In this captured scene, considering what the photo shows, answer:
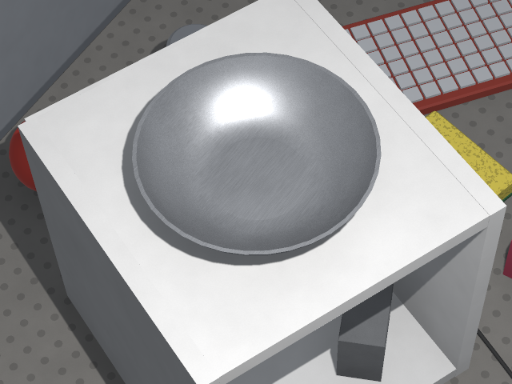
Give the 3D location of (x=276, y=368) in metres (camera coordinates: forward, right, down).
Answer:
(1.169, 0.018, 0.155)

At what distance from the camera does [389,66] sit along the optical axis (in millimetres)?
1355

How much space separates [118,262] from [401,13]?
0.57m

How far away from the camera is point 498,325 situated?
120.4 centimetres

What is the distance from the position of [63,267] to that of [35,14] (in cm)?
51.0

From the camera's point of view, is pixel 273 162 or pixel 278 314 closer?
pixel 278 314

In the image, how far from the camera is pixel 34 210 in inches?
50.69

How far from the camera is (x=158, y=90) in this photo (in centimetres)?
103.3

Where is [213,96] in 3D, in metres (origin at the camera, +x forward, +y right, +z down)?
(1.001, -0.032, -0.072)

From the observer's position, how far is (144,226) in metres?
0.96

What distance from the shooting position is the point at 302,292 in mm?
928

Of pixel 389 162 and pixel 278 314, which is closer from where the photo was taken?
pixel 278 314

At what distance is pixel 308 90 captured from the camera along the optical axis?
997 mm

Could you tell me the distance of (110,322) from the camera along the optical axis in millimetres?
1086

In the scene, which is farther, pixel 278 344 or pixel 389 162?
pixel 389 162

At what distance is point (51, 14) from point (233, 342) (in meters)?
0.81

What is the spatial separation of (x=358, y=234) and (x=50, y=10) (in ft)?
2.53
